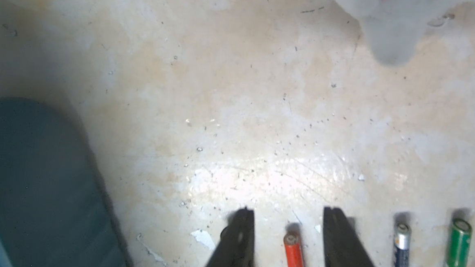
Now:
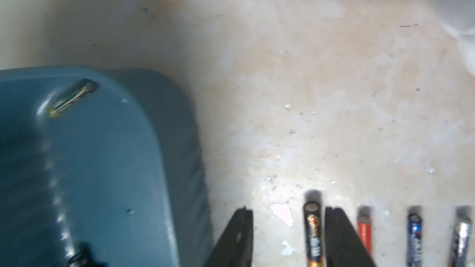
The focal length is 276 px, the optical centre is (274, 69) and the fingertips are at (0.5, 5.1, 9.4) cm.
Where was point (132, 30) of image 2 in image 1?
out of view
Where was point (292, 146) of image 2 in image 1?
[201, 165]
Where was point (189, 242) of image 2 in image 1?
out of view
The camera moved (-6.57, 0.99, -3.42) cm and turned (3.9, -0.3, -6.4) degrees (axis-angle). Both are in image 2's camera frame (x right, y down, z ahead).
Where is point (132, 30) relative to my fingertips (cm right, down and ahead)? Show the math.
Same point in image 1: out of view, so can't triangulate
Depth ≈ 21.1 cm
Right of the camera ≈ -10.9 cm
Down from the camera ≈ -2.8 cm
Offset = (right, down, depth) - fingertips = (-10.9, -2.8, 21.1) - (0.5, 5.1, 9.4) = (-11.4, -7.9, 11.7) cm
Between the fingers? no
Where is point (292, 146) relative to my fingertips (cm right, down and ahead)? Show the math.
Same point in image 1: (201, 165)
Lens distortion: small
Without the rotation = (201, 165) rotated by (-3.9, 0.3, 6.4) degrees = (189, 177)
Parallax in x = 189 - 292 = -103 px
Pixels from centre = 189 - 274 = -85 px
Depth = (focal length · move right - pixels from centre · move ahead) / parallax = (276 · (-6.57) - (-85) · (-3.42)) / (-103) = (-1813.32 - 290.7) / (-103) = -2104.02 / (-103) = 20.4 cm
Right of the camera ≈ 1.3 cm
Down from the camera ≈ 5.3 cm
Offset = (right, down, depth) - fingertips = (1.3, 5.3, 20.4) - (0.5, 5.1, 9.4) = (0.8, 0.2, 11.0) cm
Between the fingers? no
